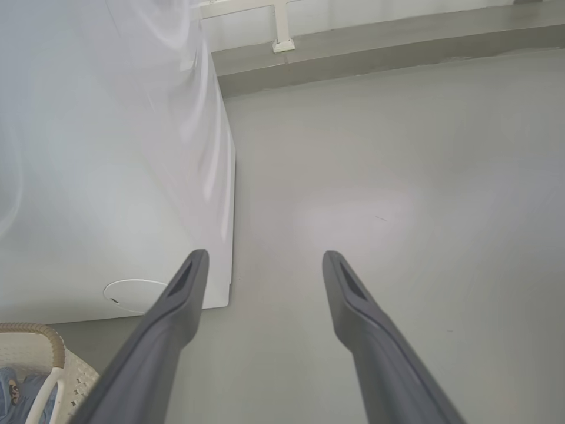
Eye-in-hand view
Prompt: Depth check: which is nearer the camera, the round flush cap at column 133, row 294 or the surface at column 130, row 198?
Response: the surface at column 130, row 198

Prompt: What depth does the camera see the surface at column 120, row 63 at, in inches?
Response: 8.2 inches

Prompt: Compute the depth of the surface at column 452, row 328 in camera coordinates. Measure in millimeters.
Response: 411 millimeters

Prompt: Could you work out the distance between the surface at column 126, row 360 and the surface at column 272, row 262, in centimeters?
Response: 46.4 centimeters

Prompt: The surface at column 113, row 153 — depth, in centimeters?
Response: 22.7 centimeters

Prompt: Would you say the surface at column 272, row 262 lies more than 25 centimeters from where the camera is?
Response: yes

